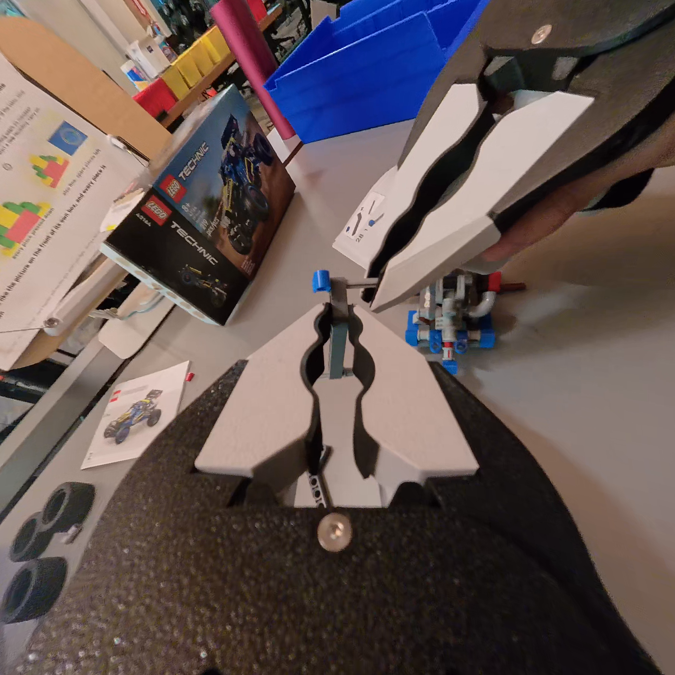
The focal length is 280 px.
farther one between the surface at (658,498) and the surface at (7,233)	the surface at (7,233)
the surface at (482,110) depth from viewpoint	11.3 cm
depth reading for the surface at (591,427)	15.1 cm
